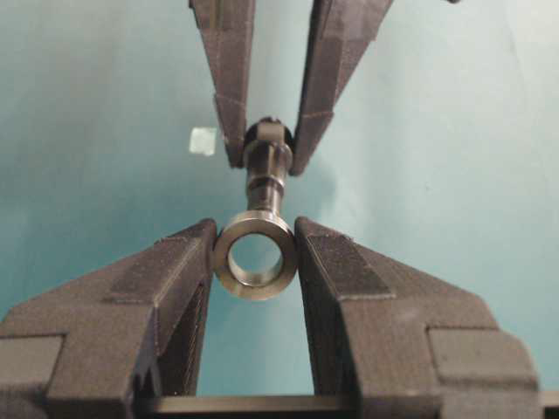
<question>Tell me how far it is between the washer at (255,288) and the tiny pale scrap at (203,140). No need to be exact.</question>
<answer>around 101 millimeters</answer>
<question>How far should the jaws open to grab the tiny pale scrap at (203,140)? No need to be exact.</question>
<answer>around 11 millimeters</answer>
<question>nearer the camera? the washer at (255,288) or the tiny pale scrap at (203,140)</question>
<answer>the washer</answer>
